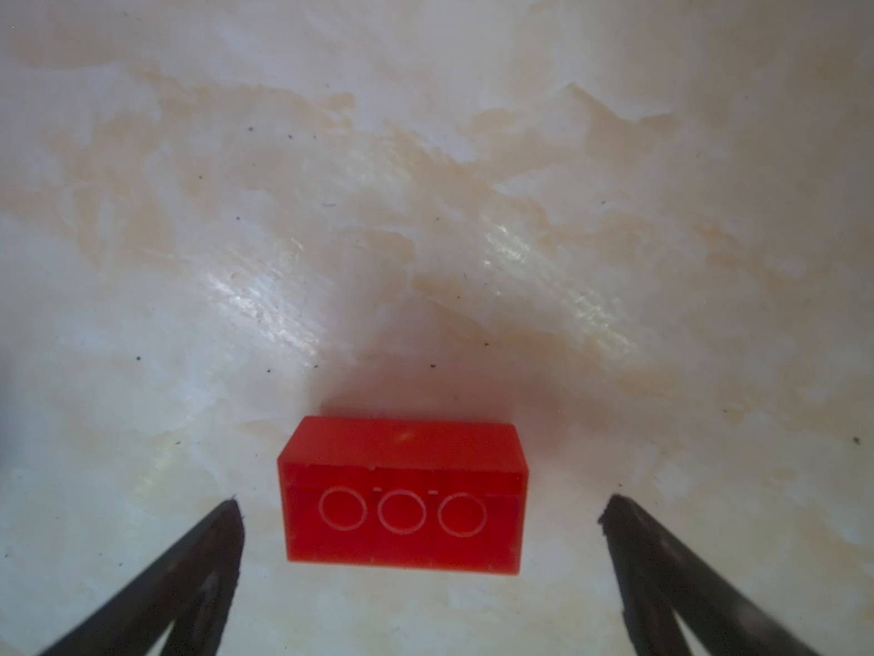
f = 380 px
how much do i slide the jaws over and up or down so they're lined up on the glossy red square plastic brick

Left 0.003 meters, then up 0.002 meters

